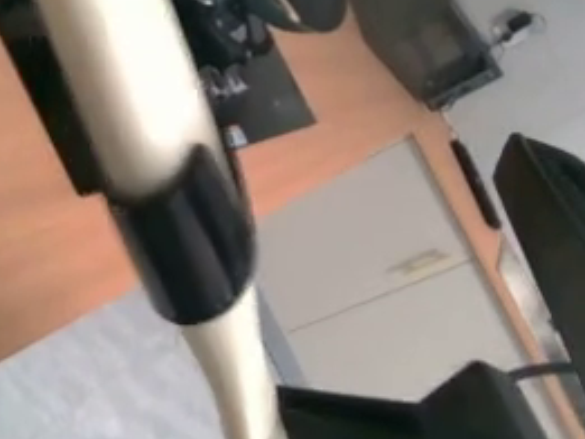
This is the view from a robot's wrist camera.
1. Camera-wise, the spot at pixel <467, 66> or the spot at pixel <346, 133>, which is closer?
spot at pixel <346, 133>
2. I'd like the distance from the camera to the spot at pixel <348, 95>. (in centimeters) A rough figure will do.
148
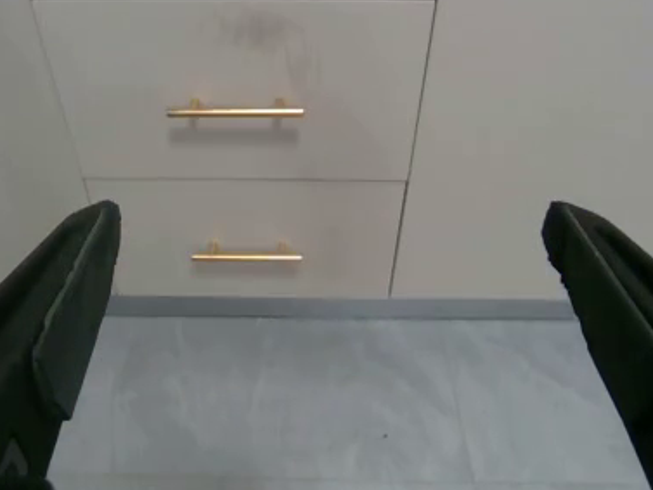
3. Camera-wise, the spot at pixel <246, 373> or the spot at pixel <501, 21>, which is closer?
spot at pixel <501, 21>
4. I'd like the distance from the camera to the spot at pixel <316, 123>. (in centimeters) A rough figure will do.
66
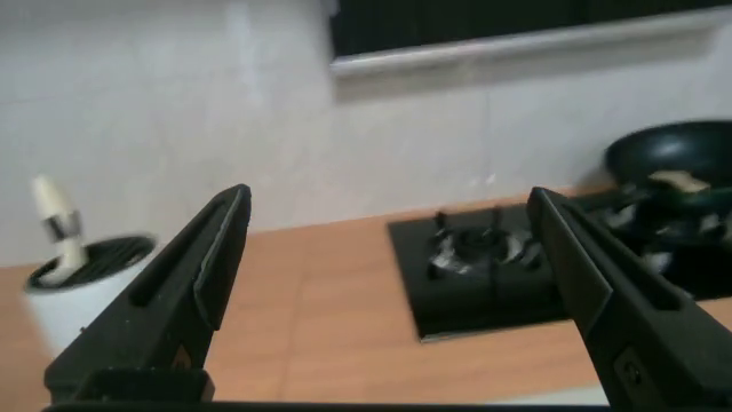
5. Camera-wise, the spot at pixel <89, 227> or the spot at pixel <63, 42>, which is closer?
spot at pixel <63, 42>
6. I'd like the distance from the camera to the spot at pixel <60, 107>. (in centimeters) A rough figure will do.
85
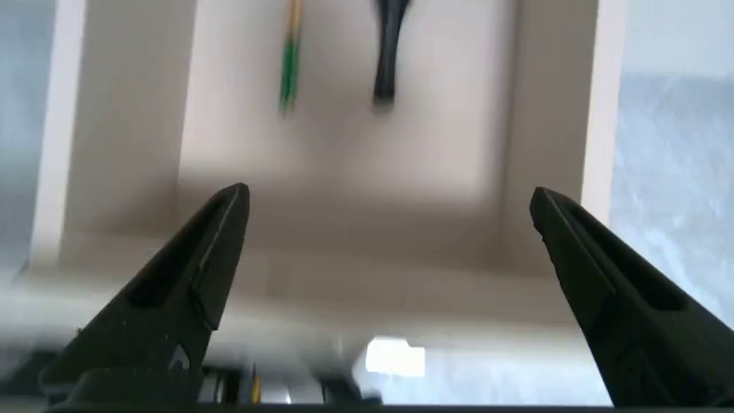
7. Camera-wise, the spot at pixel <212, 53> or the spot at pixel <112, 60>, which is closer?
spot at pixel <112, 60>
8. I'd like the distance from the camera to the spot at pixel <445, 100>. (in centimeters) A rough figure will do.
39
